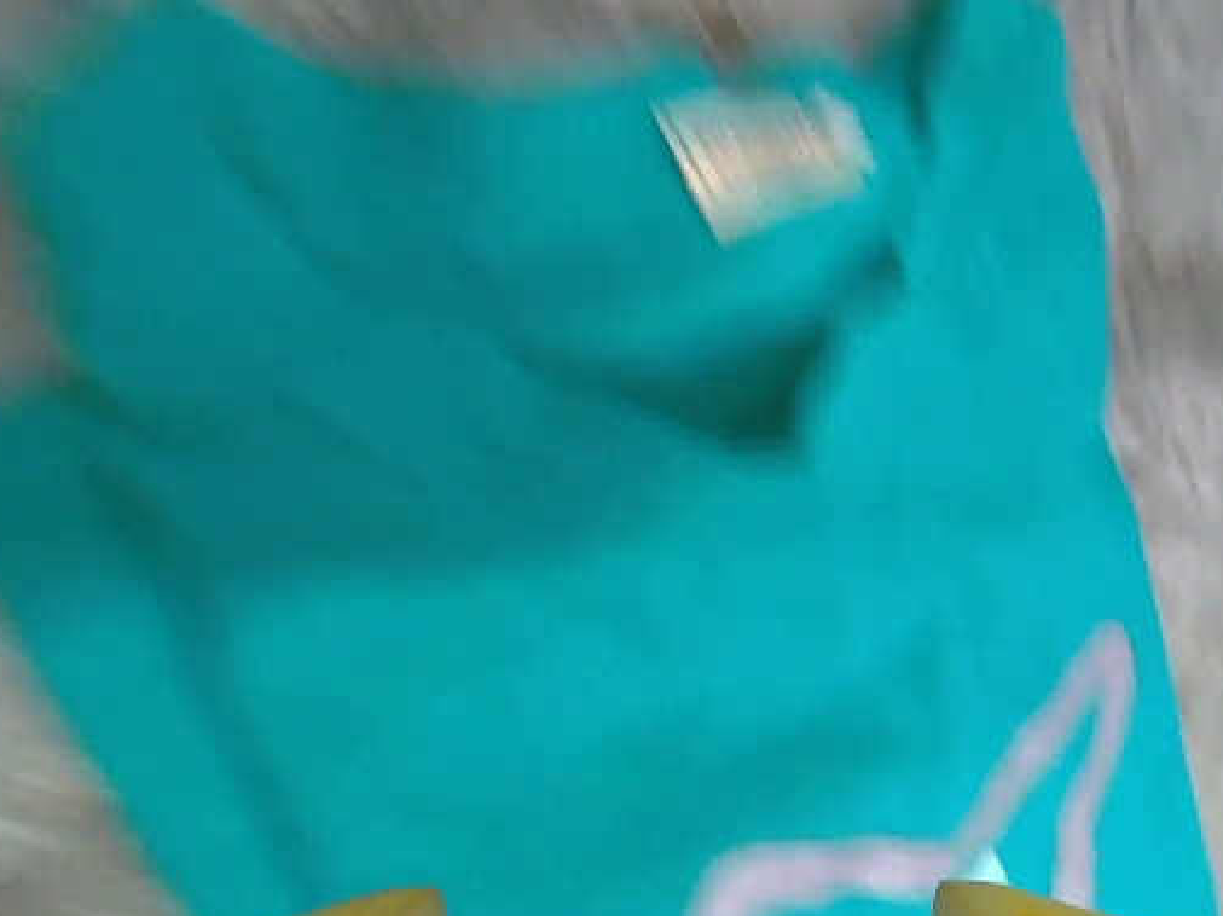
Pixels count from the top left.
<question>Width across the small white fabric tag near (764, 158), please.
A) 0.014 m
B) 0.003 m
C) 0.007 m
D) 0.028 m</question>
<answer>D)</answer>
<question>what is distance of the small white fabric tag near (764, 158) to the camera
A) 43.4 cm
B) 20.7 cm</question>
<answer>B)</answer>
